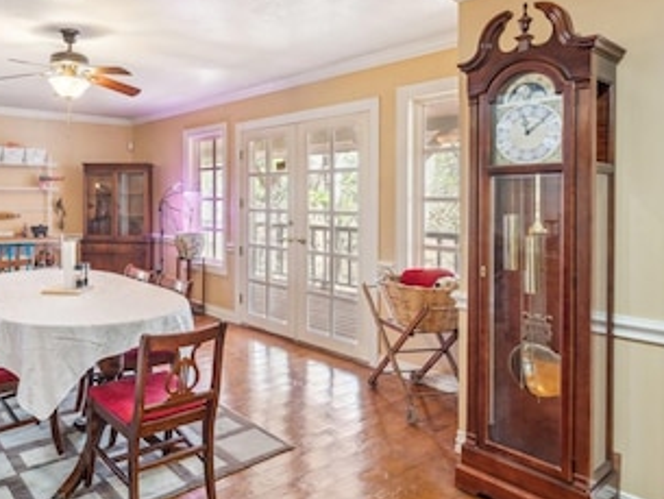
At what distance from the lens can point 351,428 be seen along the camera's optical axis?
10.9 ft

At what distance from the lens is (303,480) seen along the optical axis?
2.68 meters

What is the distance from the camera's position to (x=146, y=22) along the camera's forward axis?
3067 millimetres

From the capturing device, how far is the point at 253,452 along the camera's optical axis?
2888mm

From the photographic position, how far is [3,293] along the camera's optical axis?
2.87 metres

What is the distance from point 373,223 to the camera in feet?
14.4

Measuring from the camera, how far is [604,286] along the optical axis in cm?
251

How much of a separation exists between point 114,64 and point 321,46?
1658 millimetres

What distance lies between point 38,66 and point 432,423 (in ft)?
12.9

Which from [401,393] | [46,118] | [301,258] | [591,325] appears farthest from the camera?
[46,118]

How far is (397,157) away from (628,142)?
6.03 feet

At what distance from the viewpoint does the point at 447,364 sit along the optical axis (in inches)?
170

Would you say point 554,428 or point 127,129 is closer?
point 554,428

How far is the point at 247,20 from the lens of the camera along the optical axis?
3.19 metres

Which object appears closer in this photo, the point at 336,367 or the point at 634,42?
the point at 634,42

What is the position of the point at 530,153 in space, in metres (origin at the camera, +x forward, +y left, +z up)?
(2.43, -0.77, 0.41)

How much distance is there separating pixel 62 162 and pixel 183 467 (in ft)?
16.1

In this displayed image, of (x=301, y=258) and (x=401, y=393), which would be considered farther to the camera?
(x=301, y=258)

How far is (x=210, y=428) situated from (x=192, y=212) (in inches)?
158

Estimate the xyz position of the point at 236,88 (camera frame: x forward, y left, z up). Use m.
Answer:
(5.13, 0.99, 1.62)

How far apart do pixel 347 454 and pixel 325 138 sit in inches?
104

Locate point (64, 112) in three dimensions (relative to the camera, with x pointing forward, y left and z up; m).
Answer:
(5.97, 3.34, 1.71)

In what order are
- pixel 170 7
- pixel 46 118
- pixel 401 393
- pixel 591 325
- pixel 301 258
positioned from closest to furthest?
1. pixel 591 325
2. pixel 170 7
3. pixel 401 393
4. pixel 301 258
5. pixel 46 118
